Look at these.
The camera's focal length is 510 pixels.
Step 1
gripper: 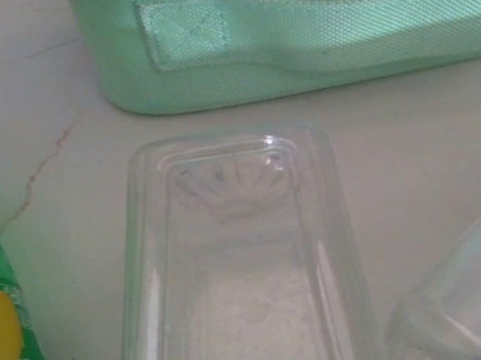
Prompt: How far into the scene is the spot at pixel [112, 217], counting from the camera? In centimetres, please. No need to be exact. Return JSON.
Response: {"estimate_cm": 20}

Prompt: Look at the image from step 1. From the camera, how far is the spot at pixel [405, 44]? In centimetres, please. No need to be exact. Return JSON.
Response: {"estimate_cm": 19}

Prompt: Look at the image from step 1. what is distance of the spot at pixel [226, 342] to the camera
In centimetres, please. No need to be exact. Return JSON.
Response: {"estimate_cm": 17}

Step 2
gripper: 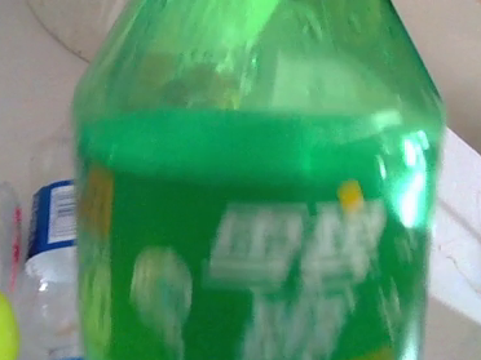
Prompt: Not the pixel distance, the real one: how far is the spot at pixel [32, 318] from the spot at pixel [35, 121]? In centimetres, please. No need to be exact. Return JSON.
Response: {"estimate_cm": 16}

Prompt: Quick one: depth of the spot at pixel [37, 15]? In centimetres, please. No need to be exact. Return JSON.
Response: {"estimate_cm": 42}

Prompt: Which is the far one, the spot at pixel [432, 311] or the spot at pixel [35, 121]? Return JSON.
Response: {"estimate": "spot at pixel [432, 311]"}

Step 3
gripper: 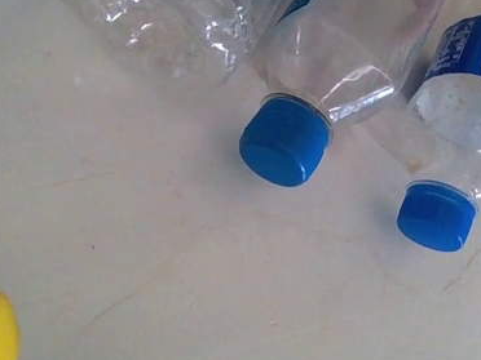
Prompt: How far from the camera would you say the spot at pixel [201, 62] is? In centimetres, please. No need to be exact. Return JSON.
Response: {"estimate_cm": 18}

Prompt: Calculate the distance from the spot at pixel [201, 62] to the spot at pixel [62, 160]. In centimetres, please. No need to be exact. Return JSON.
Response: {"estimate_cm": 6}

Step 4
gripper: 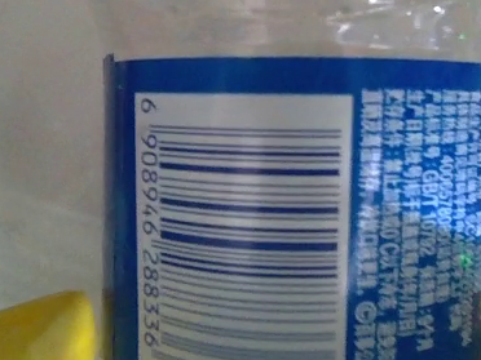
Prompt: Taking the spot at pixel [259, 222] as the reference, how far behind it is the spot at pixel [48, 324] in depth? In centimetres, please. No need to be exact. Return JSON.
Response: {"estimate_cm": 3}

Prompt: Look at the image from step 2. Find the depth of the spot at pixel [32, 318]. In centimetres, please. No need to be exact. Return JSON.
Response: {"estimate_cm": 27}

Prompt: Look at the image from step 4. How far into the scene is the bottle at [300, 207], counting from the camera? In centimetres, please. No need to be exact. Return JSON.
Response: {"estimate_cm": 5}

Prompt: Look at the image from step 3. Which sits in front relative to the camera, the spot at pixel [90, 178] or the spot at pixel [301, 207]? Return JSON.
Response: {"estimate": "spot at pixel [90, 178]"}

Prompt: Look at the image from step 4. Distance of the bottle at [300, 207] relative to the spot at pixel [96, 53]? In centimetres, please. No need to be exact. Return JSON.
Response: {"estimate_cm": 7}

